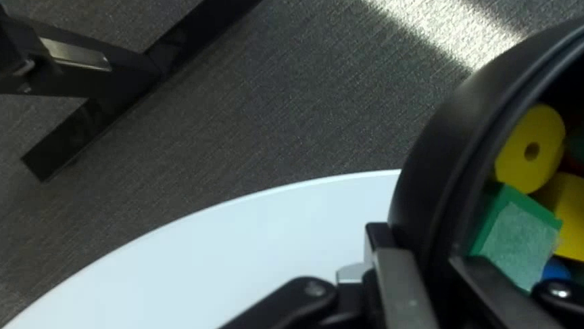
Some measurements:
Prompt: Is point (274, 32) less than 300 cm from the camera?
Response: yes

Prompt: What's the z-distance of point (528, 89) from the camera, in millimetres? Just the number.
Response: 130

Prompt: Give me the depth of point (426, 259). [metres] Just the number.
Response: 0.129

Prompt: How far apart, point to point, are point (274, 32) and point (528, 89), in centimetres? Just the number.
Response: 103.1

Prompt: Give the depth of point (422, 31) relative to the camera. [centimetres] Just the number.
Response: 110.5

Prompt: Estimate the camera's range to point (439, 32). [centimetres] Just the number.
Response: 110.4

